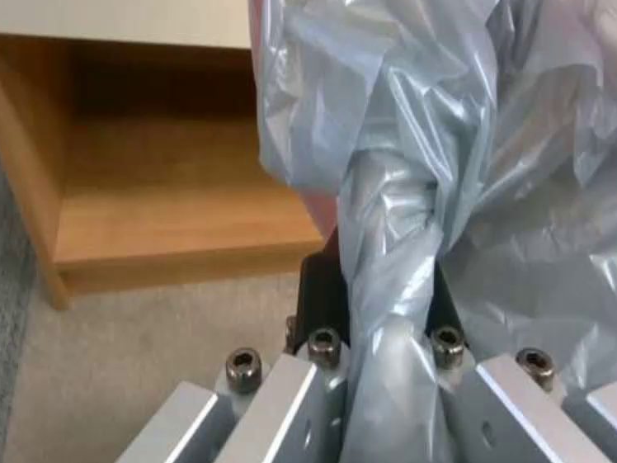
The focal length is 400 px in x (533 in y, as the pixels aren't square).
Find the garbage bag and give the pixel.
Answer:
(390,272)

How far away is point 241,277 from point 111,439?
0.210m

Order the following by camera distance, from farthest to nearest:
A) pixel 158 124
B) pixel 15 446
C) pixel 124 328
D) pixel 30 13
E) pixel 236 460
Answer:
pixel 158 124 > pixel 124 328 > pixel 15 446 > pixel 30 13 > pixel 236 460

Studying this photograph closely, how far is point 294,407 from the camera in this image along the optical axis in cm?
8.0

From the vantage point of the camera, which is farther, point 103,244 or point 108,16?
point 103,244

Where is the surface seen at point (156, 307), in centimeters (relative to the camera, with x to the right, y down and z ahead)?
(-19.2, 7.2, 52.1)

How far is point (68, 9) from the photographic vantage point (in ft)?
0.993

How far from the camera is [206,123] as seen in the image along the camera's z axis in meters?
0.623

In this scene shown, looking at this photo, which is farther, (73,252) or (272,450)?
(73,252)

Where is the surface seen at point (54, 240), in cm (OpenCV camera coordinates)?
(-28.0, 0.8, 45.6)

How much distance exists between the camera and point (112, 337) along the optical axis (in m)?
0.492

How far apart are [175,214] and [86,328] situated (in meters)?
0.145

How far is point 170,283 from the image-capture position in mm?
535

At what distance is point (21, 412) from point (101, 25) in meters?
0.321

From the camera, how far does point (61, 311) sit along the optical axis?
19.47 inches

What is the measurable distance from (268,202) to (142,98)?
0.235 meters

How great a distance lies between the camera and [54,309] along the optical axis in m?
0.495

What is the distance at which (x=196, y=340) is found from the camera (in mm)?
512
